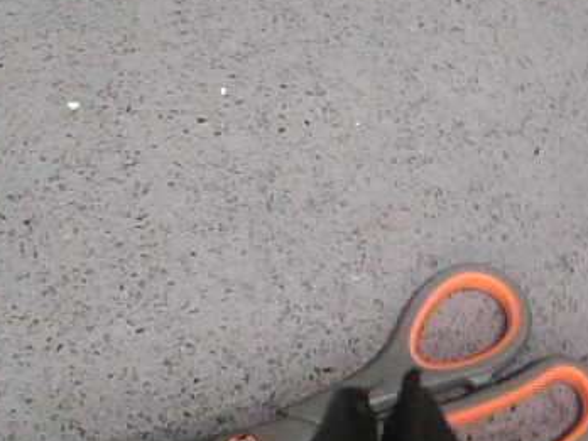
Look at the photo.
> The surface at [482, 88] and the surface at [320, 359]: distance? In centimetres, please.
13.5 centimetres
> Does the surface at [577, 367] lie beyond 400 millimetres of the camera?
no
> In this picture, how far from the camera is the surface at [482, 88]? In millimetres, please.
340 millimetres
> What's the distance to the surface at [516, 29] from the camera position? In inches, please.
14.0 inches
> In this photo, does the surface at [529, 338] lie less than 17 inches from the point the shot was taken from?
yes
